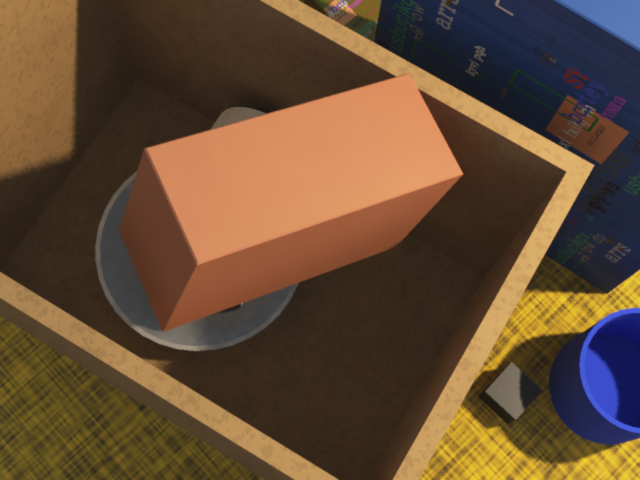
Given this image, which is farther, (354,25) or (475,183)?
(354,25)

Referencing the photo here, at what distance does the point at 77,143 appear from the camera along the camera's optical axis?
704 mm

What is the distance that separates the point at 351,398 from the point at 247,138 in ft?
0.876

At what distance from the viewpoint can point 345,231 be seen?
1.635 feet

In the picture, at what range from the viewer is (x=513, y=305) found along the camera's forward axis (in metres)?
0.483

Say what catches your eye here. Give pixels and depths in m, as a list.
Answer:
- block [510,393]: 0.666 m

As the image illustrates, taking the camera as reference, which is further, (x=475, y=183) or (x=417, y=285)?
(x=417, y=285)

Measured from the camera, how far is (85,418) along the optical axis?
0.679 meters

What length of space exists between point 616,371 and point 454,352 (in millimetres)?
192

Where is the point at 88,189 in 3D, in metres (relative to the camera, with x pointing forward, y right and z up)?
(0.718, -0.159, 0.035)

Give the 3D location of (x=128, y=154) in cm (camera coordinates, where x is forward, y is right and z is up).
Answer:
(72.6, -13.3, 5.9)

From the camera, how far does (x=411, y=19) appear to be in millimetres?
547

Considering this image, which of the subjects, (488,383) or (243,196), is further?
(488,383)

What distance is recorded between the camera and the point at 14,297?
0.476 meters

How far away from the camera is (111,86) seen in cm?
70.5

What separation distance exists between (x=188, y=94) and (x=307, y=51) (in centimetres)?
18.8

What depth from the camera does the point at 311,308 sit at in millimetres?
701

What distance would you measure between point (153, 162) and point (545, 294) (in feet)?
1.151
